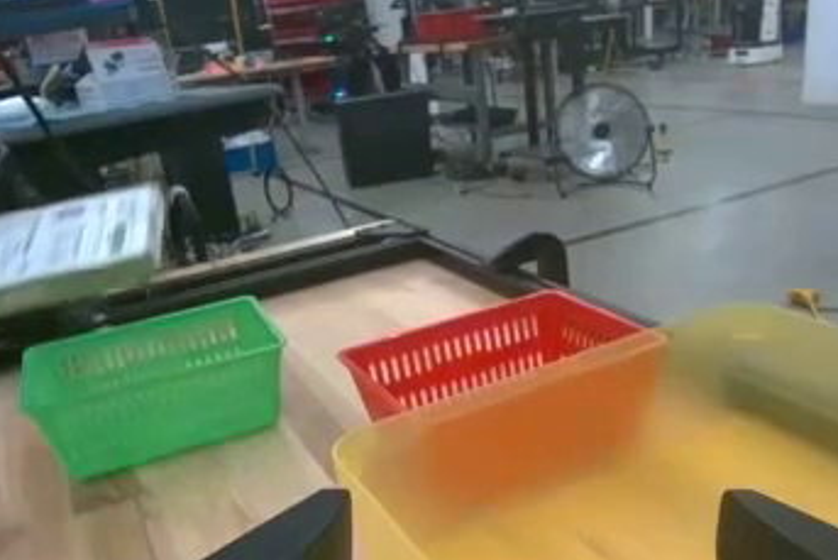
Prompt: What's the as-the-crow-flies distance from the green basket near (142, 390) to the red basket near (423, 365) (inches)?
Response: 6.5

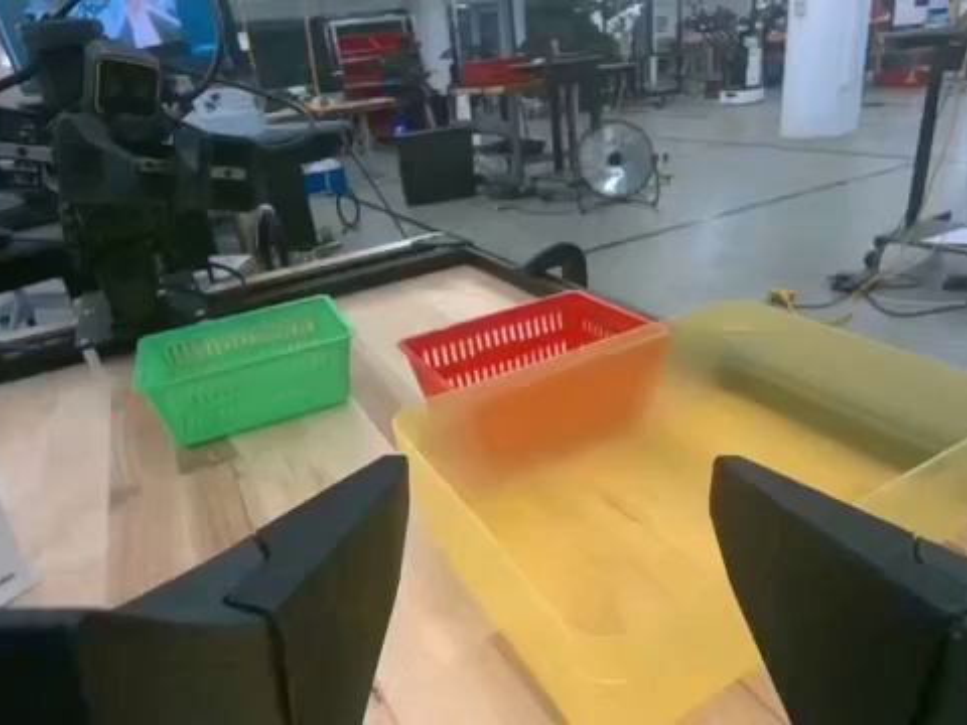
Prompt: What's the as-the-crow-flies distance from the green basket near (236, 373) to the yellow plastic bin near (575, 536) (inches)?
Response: 10.5

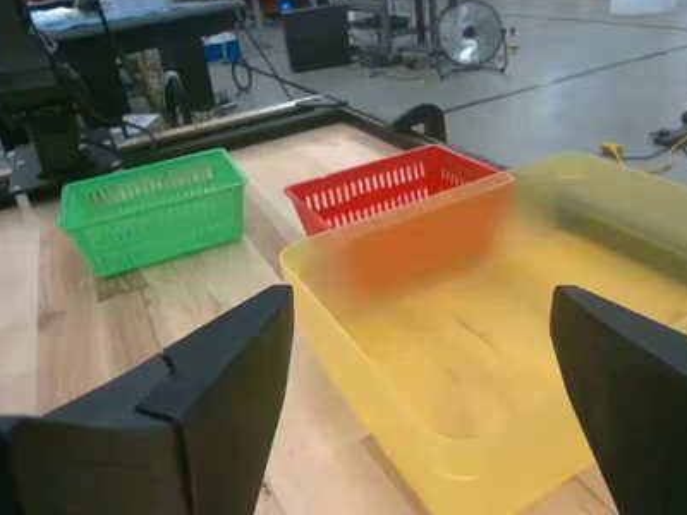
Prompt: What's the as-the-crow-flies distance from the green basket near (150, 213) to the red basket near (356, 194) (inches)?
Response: 6.8

